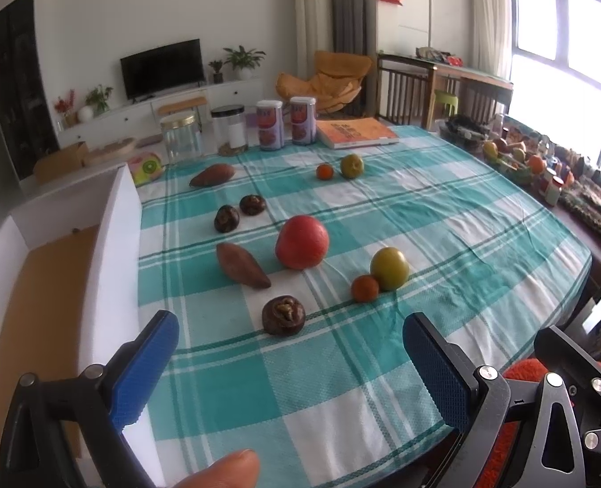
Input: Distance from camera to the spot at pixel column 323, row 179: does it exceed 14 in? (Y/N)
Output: Y.
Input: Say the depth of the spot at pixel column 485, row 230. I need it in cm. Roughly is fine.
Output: Estimated at 41 cm.
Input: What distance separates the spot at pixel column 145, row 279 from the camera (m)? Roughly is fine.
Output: 0.34 m from the camera.
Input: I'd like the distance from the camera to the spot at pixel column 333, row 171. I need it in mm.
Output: 532 mm.
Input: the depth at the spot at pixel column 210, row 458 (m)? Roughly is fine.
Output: Approximately 0.18 m.
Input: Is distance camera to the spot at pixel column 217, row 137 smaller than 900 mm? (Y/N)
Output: Y.
